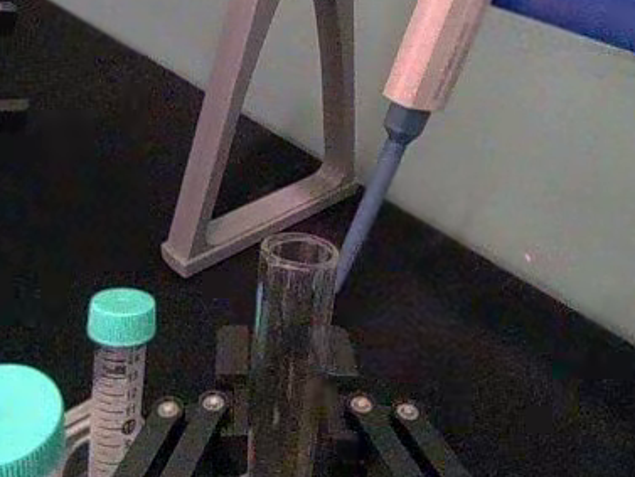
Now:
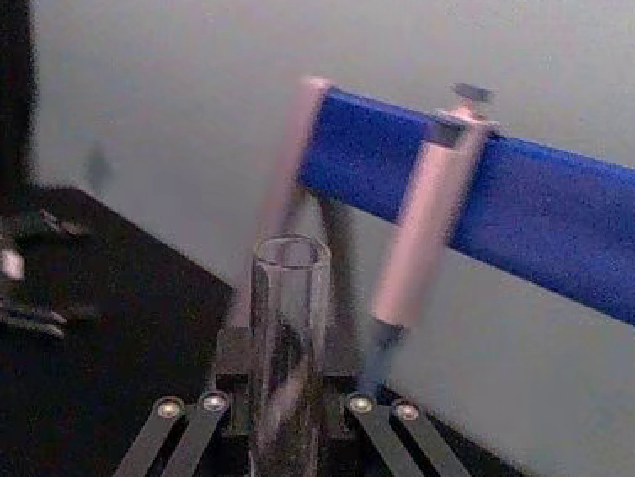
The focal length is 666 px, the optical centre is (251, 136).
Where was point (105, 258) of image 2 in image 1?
[60, 63]
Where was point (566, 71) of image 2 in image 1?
out of view
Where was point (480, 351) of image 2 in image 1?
[496, 158]
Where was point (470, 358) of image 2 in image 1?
[483, 166]
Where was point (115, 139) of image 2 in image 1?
out of view
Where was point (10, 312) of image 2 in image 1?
out of view
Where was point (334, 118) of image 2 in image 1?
out of view
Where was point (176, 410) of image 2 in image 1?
on the gripper
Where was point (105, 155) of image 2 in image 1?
out of view
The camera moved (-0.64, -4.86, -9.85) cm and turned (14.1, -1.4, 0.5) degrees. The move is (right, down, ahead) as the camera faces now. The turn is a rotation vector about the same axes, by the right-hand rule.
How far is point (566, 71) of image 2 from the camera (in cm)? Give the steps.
In image 1: out of view, so can't triangulate
Depth by eye ≈ 43.2 cm
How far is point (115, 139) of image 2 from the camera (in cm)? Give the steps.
In image 1: out of view, so can't triangulate
Depth by eye ≈ 88.8 cm
